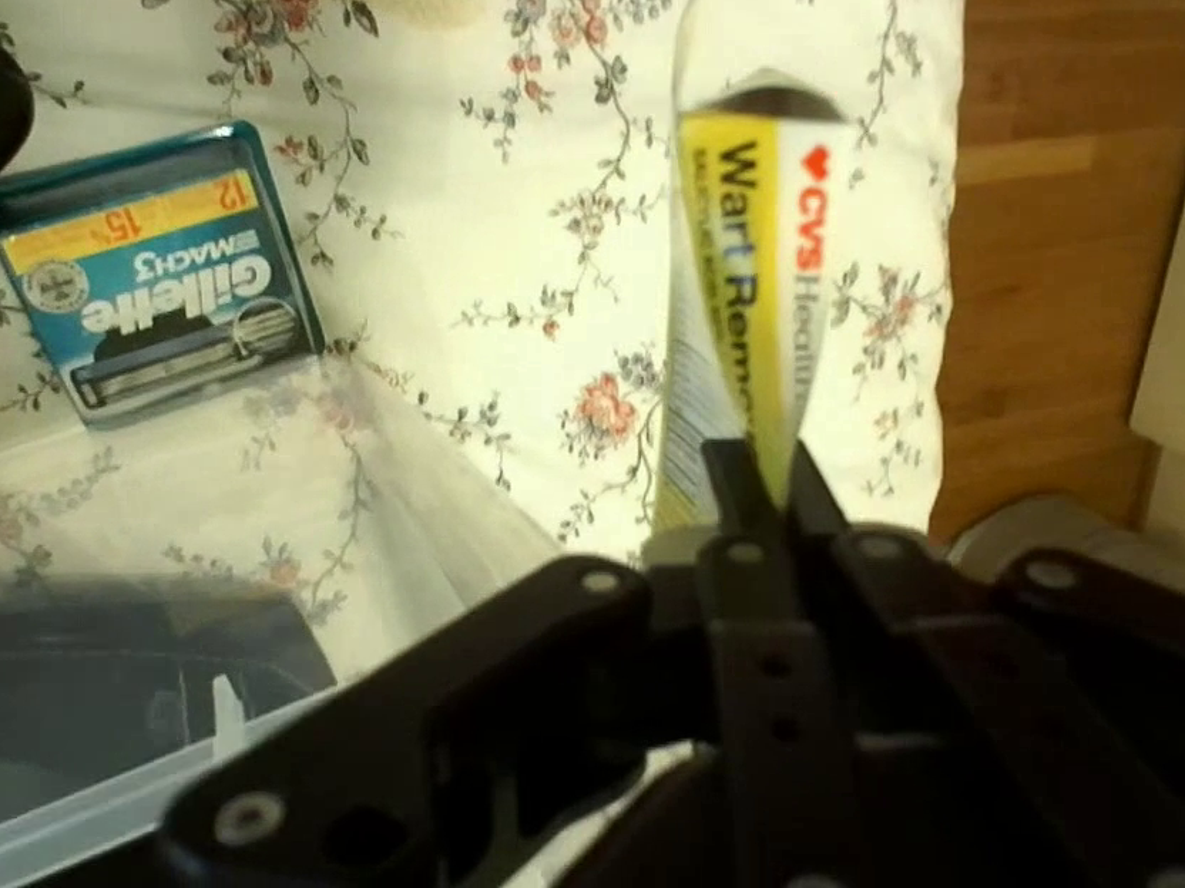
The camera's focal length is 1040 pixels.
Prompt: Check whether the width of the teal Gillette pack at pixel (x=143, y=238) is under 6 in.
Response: yes

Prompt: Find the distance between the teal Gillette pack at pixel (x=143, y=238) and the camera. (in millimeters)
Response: 375 mm

